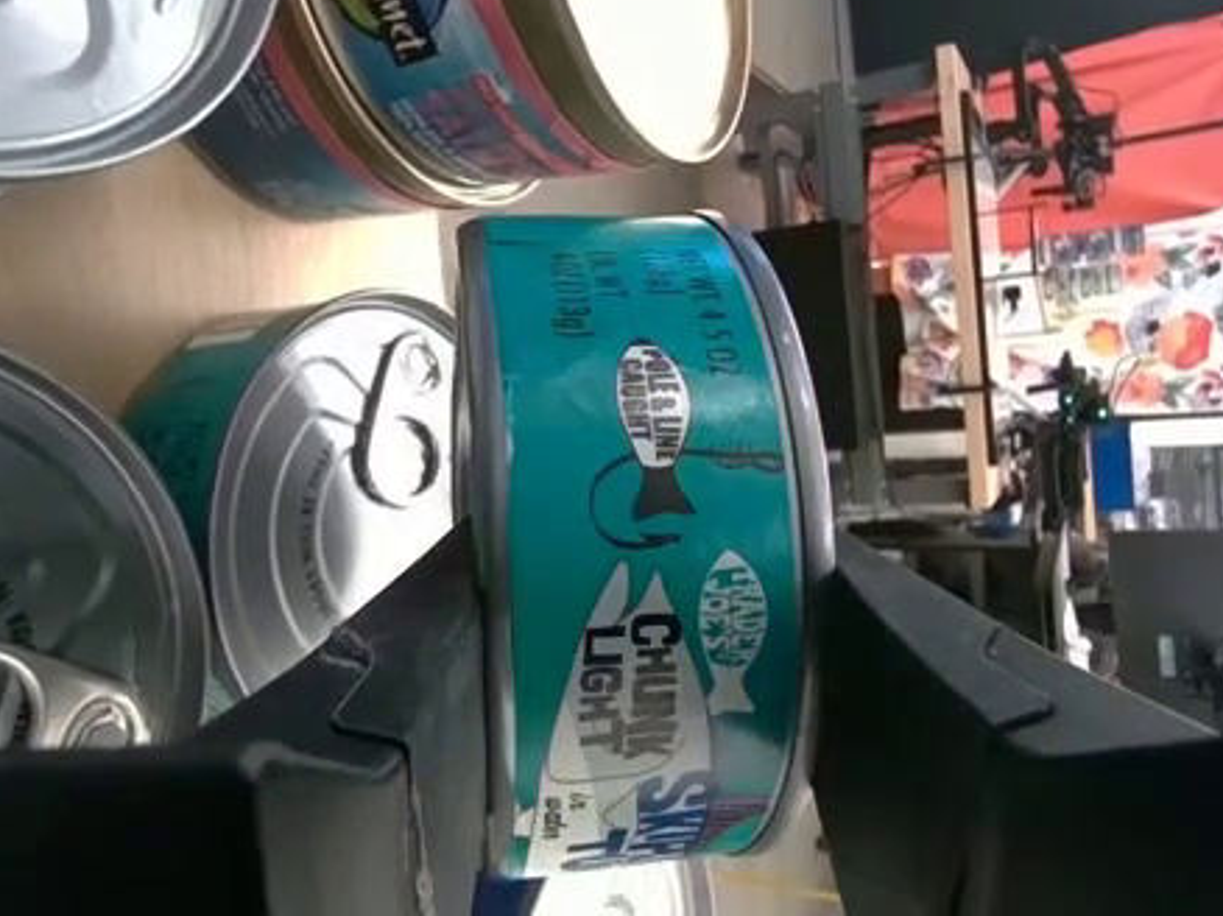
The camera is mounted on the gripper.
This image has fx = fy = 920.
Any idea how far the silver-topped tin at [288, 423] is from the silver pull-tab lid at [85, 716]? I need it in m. 0.050 metres
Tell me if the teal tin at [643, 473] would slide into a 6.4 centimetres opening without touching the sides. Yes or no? yes
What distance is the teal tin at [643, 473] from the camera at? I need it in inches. 3.4 inches
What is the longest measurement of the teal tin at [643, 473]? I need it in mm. 71 millimetres
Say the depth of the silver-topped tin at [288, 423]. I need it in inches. 5.6 inches
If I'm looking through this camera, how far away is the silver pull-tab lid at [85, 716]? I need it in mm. 111 millimetres
